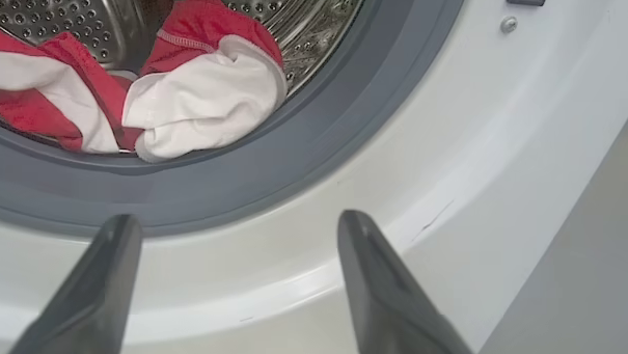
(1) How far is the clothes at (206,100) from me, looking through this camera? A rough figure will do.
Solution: about 13 in
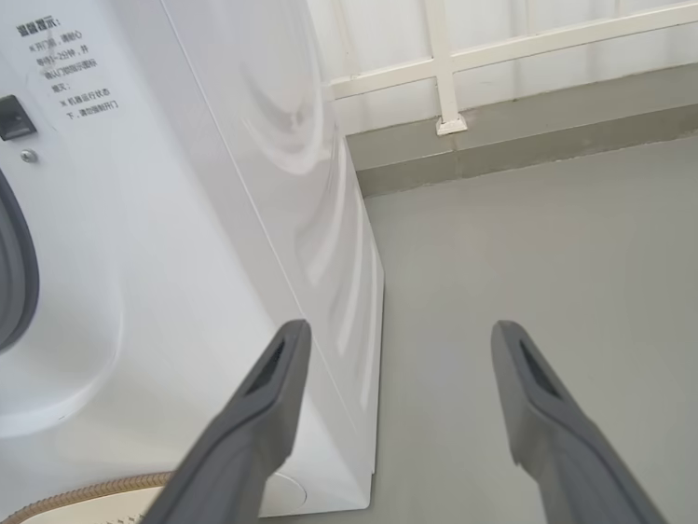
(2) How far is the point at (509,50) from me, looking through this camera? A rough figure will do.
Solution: about 36 in
